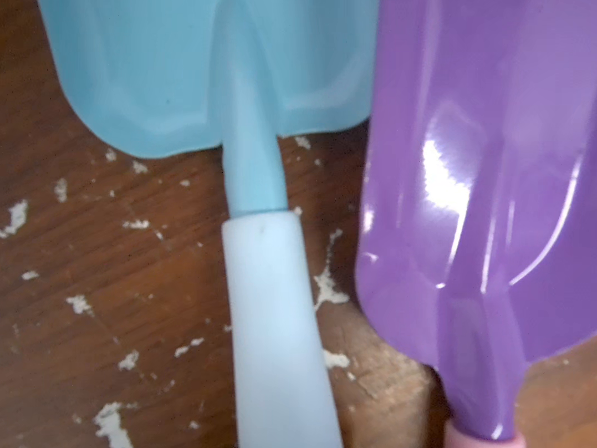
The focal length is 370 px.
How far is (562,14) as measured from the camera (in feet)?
0.277

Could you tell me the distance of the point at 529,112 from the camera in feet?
0.289

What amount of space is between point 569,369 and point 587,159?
52 millimetres

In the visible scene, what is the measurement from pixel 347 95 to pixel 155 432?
0.093m

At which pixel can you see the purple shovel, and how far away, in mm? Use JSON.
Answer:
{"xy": [546, 133], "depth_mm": 90}

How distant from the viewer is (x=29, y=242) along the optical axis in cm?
8.6

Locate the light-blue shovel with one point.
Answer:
(258, 267)

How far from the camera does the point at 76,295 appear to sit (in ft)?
0.290

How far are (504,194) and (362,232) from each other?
0.113ft

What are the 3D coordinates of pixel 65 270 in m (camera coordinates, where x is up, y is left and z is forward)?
(-0.011, 0.058, 0.088)

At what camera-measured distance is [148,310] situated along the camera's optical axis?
0.296ft

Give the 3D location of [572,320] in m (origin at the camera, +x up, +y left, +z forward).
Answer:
(-0.021, -0.064, 0.092)

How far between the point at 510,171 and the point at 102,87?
9.5 centimetres

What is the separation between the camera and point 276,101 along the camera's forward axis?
0.087 metres

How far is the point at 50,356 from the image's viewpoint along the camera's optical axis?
0.089m

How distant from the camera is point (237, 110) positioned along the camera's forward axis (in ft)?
0.271
